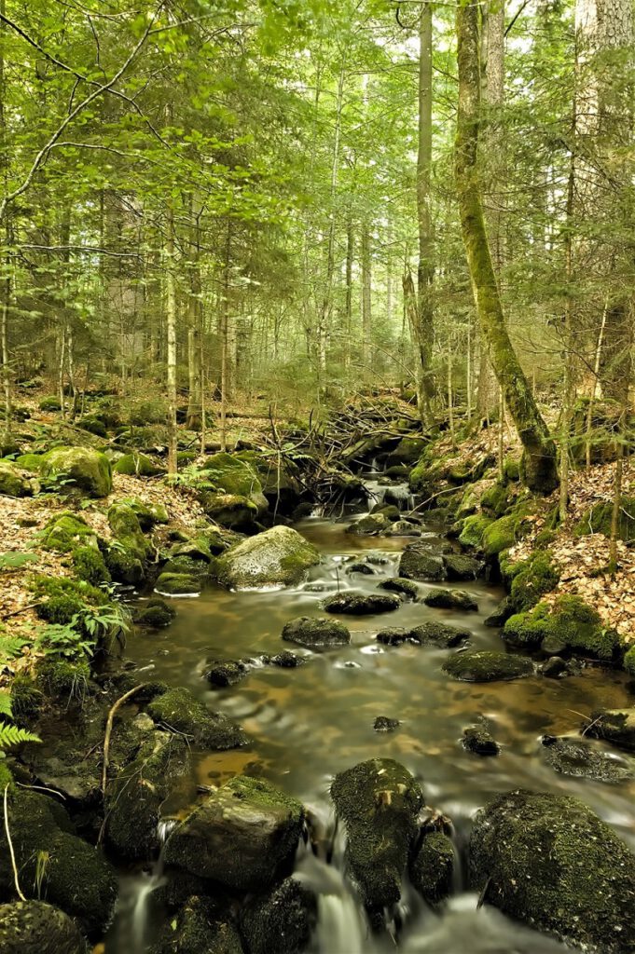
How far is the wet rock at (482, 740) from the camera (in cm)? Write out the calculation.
Endpoints: (461, 744), (498, 744)
Actual size ≈ 34.4 cm
Size in pixels = 498 − 461 = 37 px
Focal length ≈ 550 px
Depth = focal length × actual size ÷ size in pixels = 550 × 34.4 ÷ 37 = 511.4 cm
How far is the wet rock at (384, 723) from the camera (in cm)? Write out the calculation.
Endpoints: (372, 724), (400, 724)
Actual size ≈ 28.3 cm
Size in pixels = 400 − 372 = 28 px
Depth = focal length × actual size ÷ size in pixels = 550 × 28.3 ÷ 28 = 555.9 cm
